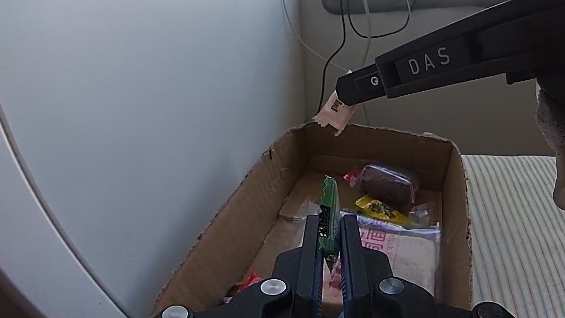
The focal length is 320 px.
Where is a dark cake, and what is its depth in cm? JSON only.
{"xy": [387, 184], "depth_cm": 28.5}
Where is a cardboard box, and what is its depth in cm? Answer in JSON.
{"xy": [459, 207], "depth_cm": 23.7}
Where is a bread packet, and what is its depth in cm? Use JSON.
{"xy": [402, 254], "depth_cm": 21.1}
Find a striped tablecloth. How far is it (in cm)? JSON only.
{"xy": [545, 264], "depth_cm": 22.7}
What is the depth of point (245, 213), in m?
0.245
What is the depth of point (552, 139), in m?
0.107
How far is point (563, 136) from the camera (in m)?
0.103
